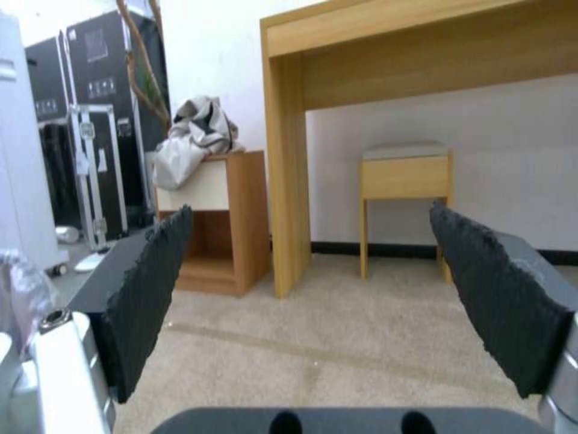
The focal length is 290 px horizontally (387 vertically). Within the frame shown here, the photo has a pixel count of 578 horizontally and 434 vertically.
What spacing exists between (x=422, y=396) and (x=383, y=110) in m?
0.99

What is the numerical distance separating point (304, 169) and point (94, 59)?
2.13 m

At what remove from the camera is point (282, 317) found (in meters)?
1.01

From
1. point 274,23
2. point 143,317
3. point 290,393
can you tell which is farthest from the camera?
point 274,23

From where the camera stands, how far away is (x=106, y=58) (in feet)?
7.74

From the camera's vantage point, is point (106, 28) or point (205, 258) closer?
point (205, 258)

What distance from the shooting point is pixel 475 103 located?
4.053 feet

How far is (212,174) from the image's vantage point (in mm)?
1141

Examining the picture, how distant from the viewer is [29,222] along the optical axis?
4.871ft

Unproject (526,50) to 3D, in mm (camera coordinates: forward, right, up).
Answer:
(1072, 867, 457)

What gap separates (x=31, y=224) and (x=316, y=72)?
155.5cm

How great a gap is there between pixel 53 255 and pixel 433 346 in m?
1.86

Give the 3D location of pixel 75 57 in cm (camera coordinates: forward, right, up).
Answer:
(249.8, -184.3, 102.2)

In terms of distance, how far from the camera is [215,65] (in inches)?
66.20

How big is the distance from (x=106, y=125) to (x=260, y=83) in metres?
1.11

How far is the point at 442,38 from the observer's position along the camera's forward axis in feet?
3.81

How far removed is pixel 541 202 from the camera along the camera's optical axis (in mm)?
1185

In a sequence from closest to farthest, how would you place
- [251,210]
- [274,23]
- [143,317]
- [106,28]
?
[143,317]
[274,23]
[251,210]
[106,28]

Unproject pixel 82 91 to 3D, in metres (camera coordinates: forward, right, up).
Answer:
(2.518, -1.795, 0.812)

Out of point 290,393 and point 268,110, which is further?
point 268,110

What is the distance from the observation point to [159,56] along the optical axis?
8.261ft

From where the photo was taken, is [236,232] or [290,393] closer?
[290,393]

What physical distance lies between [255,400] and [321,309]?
0.40 m
